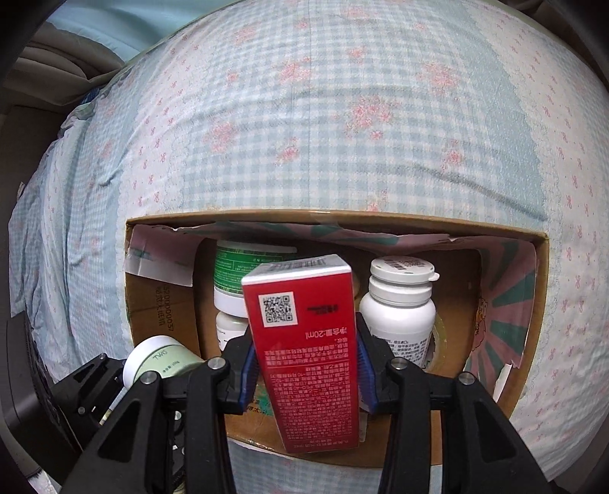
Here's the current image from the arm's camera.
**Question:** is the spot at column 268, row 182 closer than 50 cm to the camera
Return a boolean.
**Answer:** True

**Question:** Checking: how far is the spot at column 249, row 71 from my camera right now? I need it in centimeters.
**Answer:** 22.5

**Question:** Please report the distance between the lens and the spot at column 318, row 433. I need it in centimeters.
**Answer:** 9.5

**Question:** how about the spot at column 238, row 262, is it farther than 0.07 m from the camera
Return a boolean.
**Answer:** True

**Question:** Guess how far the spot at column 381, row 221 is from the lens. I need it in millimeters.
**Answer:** 108

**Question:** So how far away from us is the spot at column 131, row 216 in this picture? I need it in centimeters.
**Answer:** 29.1

